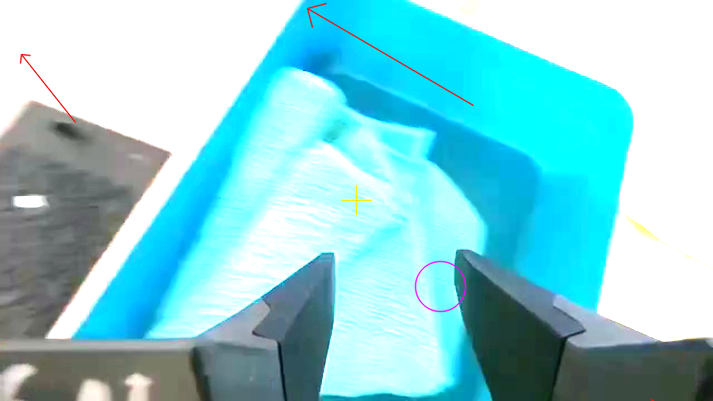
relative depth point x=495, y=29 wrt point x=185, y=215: 0.107 metres.
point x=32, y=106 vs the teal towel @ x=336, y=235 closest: The teal towel @ x=336, y=235.
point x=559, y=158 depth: 0.223 metres.
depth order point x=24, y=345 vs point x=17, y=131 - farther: Point x=17, y=131.
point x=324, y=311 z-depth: 0.087 metres.
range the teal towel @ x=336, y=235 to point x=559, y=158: 0.153 metres.
